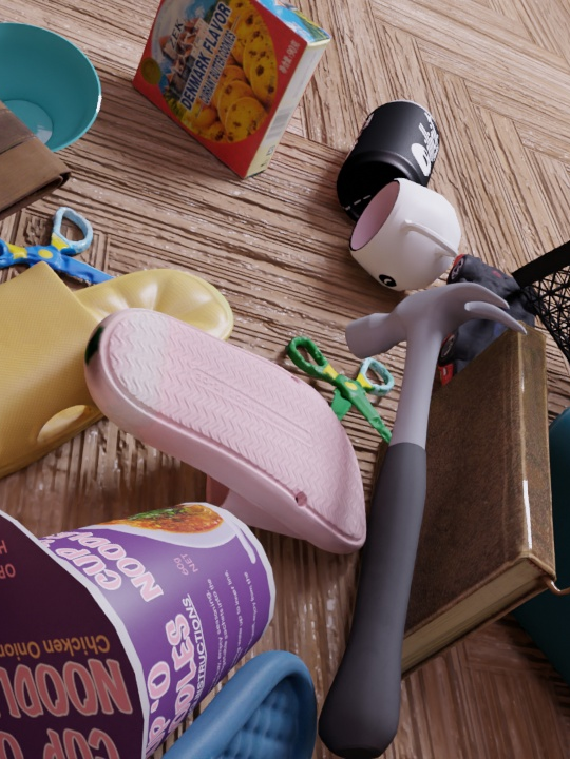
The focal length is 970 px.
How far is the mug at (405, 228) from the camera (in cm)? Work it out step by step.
Opposite edges: (443, 196), (375, 280)
Physical size parallel to the image plane ≈ 9.1 cm
Size in pixels = √((443 − 375)² + (280 − 196)²) = 108 px
Depth = focal length × physical size / size in pixels = 970 × 9.1 / 108 = 81.7 cm
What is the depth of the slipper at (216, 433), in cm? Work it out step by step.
Opposite edges: (90, 337), (366, 521)
Physical size parallel to the image plane ≈ 19.6 cm
Size in pixels = √((366 − 90)² + (521 − 337)²) = 332 px
Depth = focal length × physical size / size in pixels = 970 × 19.6 / 332 = 57.3 cm
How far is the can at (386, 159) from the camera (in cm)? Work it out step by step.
Opposite edges: (336, 184), (438, 131)
Physical size parallel to the image plane ≈ 11.0 cm
Size in pixels = √((438 − 336)² + (184 − 131)²) = 115 px
Depth = focal length × physical size / size in pixels = 970 × 11.0 / 115 = 92.8 cm
